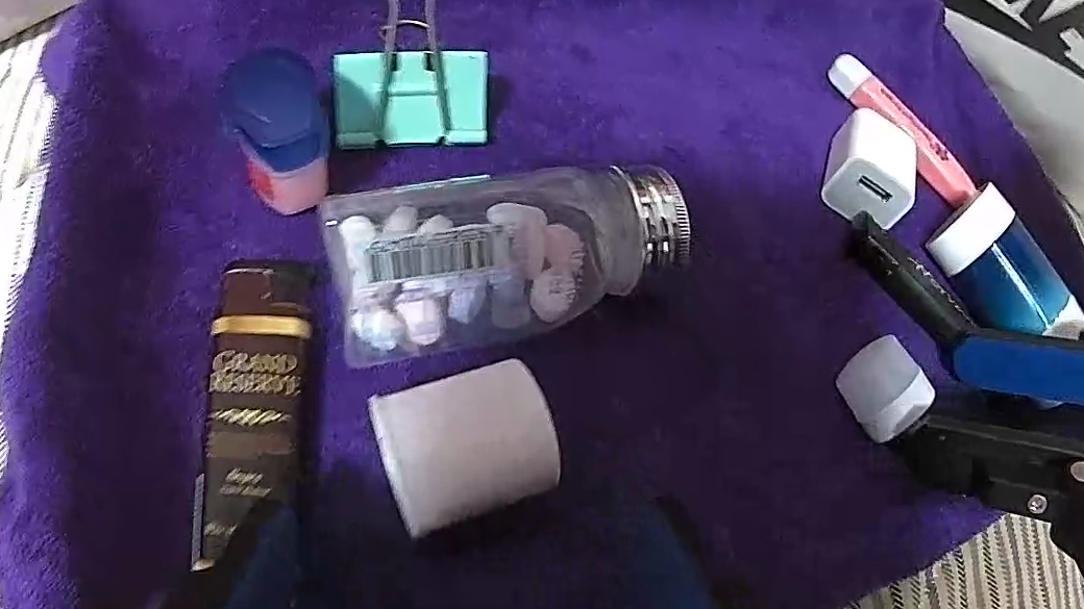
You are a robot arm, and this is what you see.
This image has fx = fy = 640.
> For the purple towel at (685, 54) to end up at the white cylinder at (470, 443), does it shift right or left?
left
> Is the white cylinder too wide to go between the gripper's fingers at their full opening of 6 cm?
no
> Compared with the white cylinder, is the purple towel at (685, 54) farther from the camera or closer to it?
farther
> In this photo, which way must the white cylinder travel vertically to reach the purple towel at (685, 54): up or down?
up
